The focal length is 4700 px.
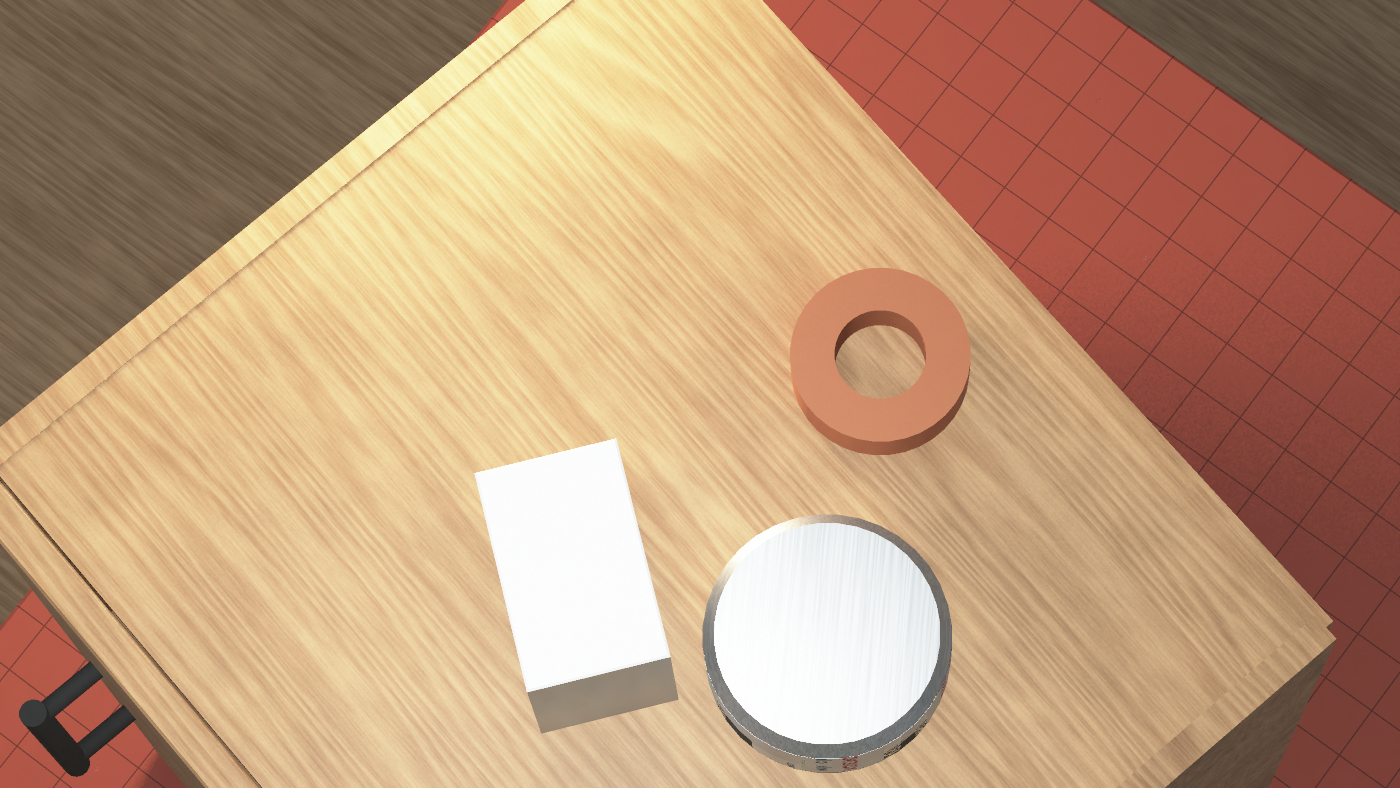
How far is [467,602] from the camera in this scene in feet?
5.377

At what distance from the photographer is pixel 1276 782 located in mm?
2116

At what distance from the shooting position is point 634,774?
5.318 ft

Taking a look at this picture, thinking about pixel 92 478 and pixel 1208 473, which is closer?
pixel 92 478

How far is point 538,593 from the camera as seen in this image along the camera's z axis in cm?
156.5

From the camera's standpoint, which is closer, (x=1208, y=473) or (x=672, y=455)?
(x=672, y=455)

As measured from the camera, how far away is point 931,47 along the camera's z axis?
221.4 cm

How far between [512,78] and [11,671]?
57.5cm

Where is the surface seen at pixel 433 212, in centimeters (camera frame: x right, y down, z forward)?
(-9.5, -6.5, 167.7)

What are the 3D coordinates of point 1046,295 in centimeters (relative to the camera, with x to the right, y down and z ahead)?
(16.1, -4.6, 218.0)

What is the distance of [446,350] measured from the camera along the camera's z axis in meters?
1.663

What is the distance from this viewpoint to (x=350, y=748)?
162.7cm

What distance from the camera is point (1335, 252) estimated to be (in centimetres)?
218.1

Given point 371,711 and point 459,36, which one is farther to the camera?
point 459,36

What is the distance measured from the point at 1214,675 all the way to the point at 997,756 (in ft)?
0.263

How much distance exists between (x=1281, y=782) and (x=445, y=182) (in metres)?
0.615

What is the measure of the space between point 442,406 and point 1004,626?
0.212 metres
